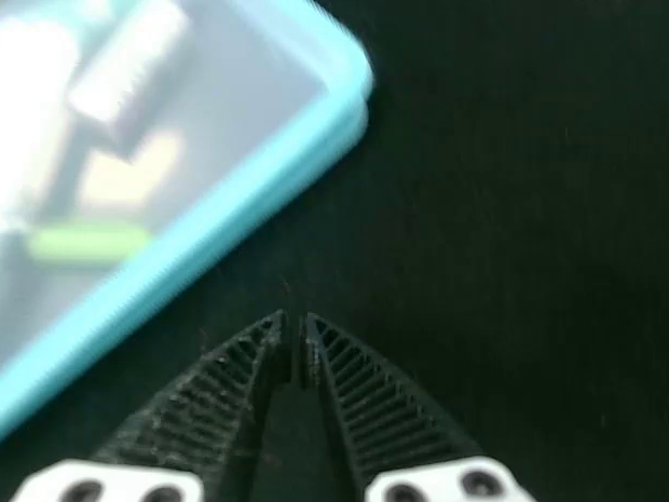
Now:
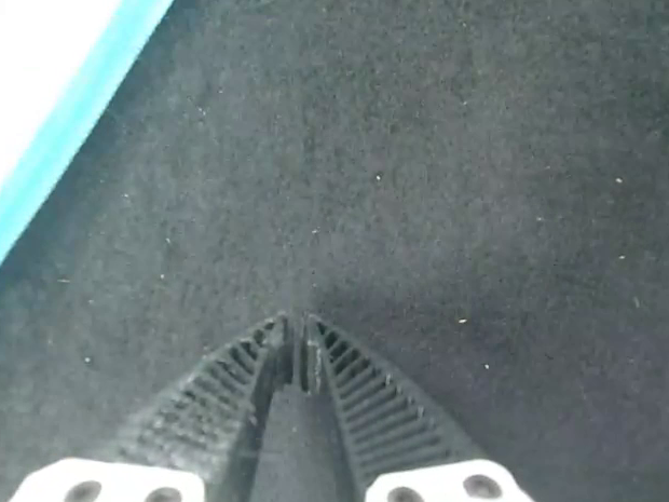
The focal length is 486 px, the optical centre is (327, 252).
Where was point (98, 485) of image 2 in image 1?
on the gripper
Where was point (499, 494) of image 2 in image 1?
on the gripper
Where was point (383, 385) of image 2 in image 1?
on the gripper
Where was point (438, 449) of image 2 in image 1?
on the gripper
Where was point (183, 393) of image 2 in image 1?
on the gripper
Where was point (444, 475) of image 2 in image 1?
on the gripper
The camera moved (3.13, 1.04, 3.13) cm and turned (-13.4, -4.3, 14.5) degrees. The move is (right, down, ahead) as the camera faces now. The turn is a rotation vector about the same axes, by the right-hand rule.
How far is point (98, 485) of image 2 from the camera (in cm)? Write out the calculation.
In image 1: it moves with the camera, so can't triangulate
Depth ≈ 7.6 cm
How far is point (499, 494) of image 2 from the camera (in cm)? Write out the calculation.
In image 1: it moves with the camera, so can't triangulate
Depth ≈ 7.7 cm
